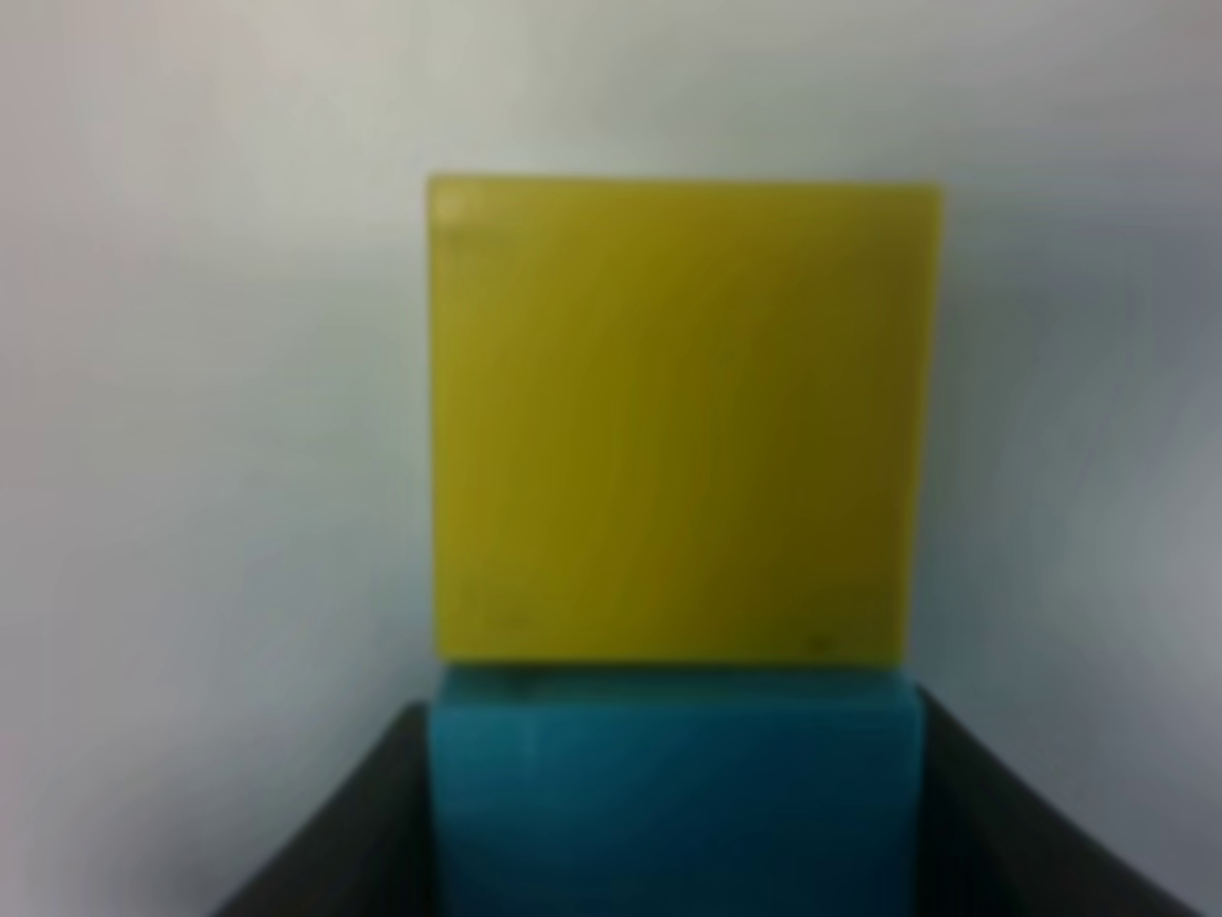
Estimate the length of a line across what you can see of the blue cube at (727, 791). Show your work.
Actual size ≈ 4.4 cm
Edges: (430, 791), (919, 791)
Size in pixels = 919 - 430 = 489 px
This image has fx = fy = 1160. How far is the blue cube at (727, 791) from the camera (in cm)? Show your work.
Depth = focal length · actual size / size in pixels = 1160 · 4.4 / 489 = 10.4 cm
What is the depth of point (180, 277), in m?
0.125
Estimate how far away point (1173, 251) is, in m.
0.131
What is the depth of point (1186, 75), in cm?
12.7
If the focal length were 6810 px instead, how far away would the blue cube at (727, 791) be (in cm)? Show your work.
Depth = focal length · actual size / size in pixels = 6810 · 4.4 / 489 = 61.3 cm
